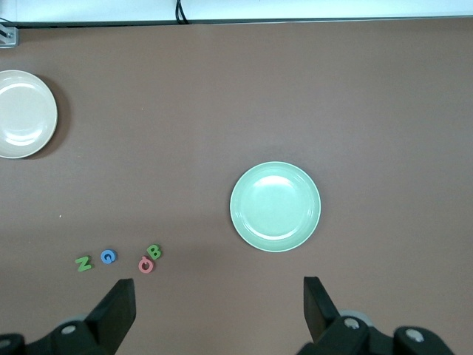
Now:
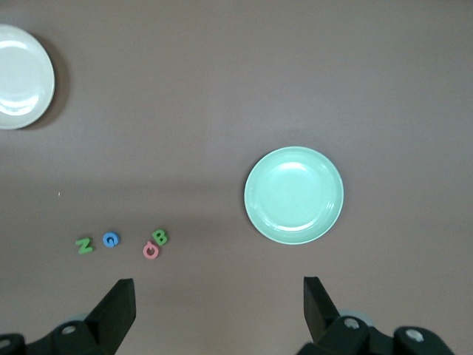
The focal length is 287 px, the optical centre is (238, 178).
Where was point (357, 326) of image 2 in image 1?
on the gripper
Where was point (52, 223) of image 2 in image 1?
[53, 244]
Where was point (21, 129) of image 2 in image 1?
[27, 157]
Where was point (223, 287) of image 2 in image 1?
[215, 297]
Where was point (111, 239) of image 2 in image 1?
[108, 256]
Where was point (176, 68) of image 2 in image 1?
[164, 98]
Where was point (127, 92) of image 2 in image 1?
[121, 121]
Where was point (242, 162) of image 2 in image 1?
[226, 178]
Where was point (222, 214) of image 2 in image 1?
[211, 227]
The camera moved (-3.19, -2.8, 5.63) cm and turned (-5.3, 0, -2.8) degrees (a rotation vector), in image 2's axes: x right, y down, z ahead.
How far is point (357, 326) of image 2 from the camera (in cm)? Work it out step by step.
Match in image 1: it moves with the camera, so can't triangulate
Estimated depth ≈ 10.1 cm
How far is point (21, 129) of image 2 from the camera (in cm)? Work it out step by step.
Match in image 1: (27, 157)
Lens distortion: small
Corrected for the turn = (27, 157) rotated by (5.3, 0, 2.8) degrees = (26, 120)
Shift in y = 120 - 129 = -9 px, too small to triangulate
Estimated depth ≈ 59.5 cm
